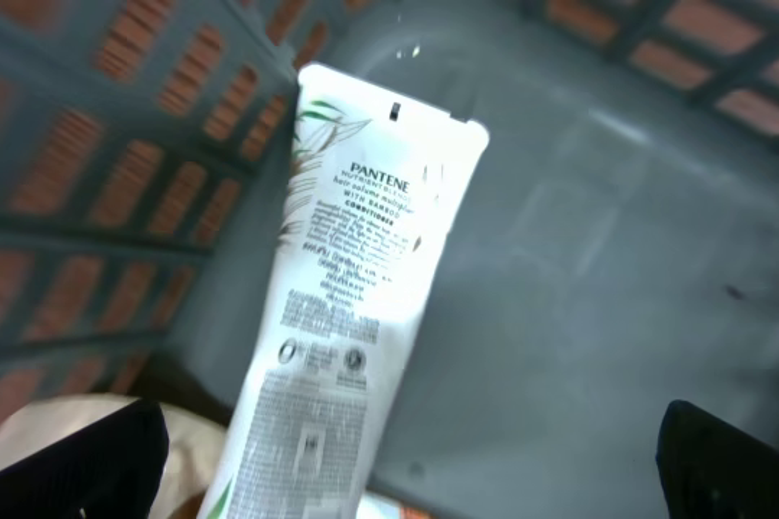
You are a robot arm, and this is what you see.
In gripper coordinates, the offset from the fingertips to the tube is 0 in to the left, 1 in up and 4 in forward.
